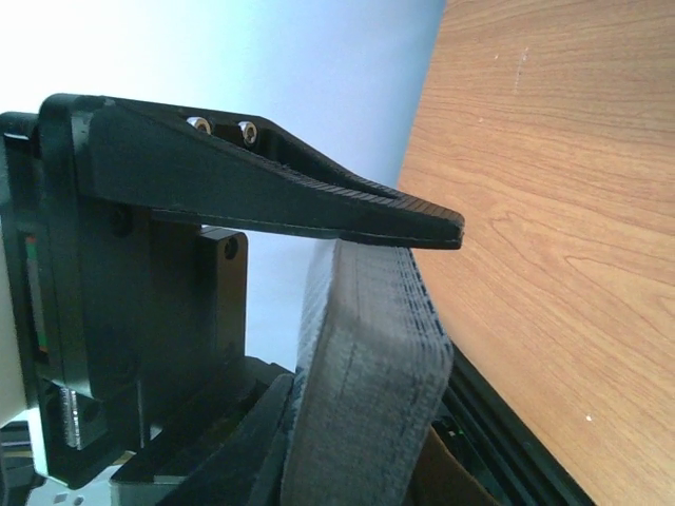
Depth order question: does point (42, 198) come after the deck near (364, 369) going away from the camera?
Yep
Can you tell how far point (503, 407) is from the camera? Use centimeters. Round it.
Its depth is about 32 cm.
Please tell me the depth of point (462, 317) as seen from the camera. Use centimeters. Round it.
Around 38 cm.
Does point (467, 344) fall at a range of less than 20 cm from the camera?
Nope
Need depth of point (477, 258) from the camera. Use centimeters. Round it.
Point (477, 258) sits about 36 cm away.
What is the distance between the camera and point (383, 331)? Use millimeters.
Around 55 mm.
